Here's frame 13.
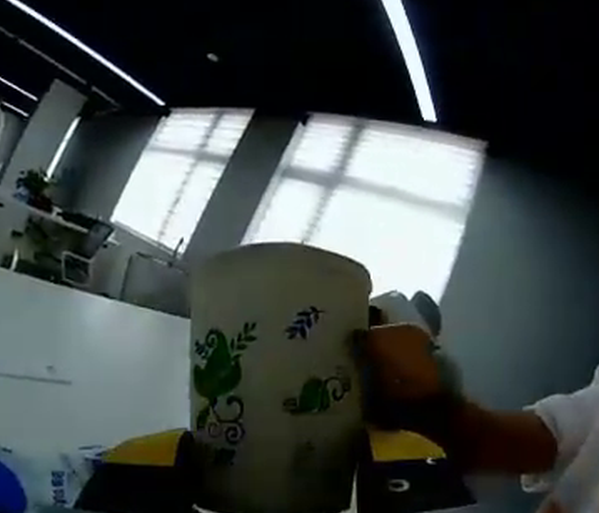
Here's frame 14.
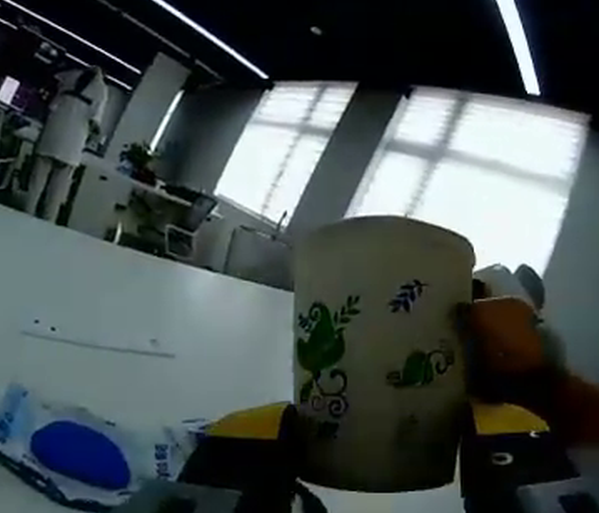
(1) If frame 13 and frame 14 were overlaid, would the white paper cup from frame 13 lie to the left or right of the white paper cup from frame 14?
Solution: left
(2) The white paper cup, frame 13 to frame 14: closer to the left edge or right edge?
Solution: right edge
